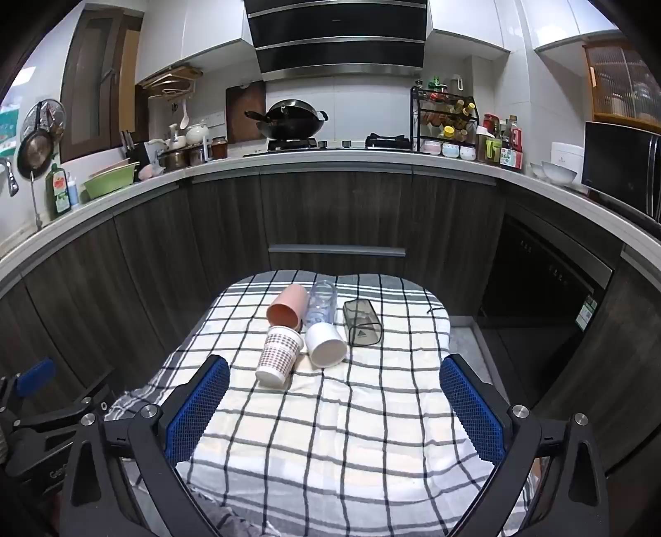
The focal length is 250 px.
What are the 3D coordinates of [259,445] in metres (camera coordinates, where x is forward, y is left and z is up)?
(0.310, 0.113, -0.240)

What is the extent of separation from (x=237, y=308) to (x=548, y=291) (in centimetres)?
89.0

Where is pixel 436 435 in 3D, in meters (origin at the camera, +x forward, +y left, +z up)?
(0.318, -0.155, -0.232)

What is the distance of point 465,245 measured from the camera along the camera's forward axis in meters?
0.972

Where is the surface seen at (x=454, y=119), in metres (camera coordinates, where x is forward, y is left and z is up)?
(1.033, -0.632, 0.872)

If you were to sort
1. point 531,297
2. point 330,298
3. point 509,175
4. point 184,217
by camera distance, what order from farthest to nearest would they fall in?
point 184,217 > point 509,175 > point 531,297 > point 330,298

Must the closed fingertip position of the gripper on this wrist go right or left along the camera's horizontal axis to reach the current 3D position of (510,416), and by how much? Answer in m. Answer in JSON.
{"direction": "right", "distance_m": 0.058}

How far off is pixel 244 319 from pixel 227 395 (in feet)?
0.724

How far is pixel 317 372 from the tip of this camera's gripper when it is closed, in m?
0.339

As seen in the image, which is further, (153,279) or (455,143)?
(455,143)

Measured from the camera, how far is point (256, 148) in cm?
137.0

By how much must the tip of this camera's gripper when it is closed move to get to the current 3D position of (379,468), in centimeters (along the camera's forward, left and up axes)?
(15.2, -6.1, -22.0)

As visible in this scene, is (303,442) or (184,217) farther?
(184,217)

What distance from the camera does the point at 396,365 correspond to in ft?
1.481

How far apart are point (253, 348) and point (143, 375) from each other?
0.682 m

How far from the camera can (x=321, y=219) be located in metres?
1.007

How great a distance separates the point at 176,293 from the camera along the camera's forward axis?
0.984 metres

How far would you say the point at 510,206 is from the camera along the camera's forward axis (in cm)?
77.7

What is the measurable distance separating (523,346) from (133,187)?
1474 millimetres

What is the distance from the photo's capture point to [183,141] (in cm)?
121.6

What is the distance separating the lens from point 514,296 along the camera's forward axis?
0.776 m

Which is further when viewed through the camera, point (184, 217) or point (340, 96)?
point (340, 96)

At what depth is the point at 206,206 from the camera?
1018 mm

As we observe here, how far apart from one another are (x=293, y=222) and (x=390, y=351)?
721 mm

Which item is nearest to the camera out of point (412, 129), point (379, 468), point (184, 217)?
point (379, 468)

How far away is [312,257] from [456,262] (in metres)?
0.635

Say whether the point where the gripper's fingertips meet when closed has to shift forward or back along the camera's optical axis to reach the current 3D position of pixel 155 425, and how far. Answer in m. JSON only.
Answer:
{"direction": "back", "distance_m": 0.073}
